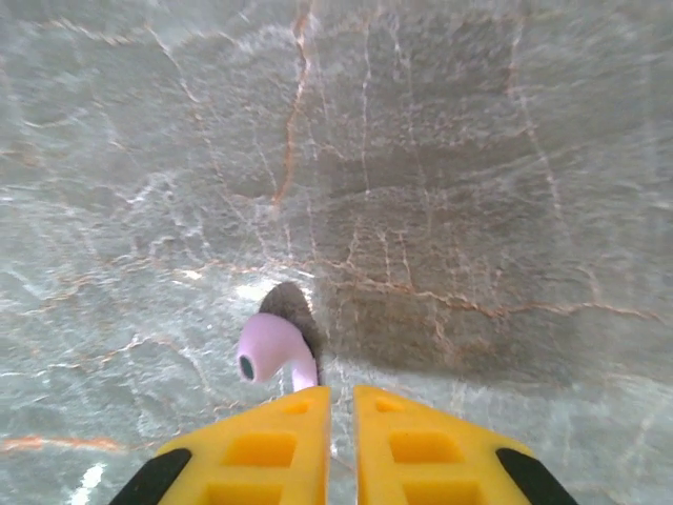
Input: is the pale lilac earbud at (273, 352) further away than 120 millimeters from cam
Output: No.
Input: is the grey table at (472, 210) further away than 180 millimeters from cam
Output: No.
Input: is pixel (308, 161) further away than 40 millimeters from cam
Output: Yes.
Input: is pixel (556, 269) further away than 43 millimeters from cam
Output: Yes.
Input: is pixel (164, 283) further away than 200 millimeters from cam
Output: No.
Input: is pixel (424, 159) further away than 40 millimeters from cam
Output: Yes.
